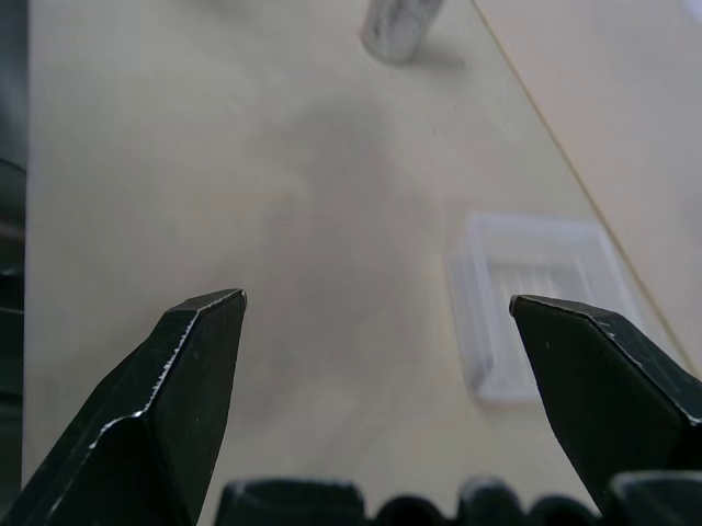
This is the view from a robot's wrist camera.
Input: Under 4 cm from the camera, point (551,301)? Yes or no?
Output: no
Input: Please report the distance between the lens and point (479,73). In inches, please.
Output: 15.8 in
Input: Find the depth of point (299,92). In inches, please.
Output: 12.8 in
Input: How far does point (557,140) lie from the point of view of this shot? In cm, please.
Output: 38.6 cm
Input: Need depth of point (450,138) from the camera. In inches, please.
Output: 13.7 in
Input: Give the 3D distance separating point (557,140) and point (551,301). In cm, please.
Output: 35.0 cm
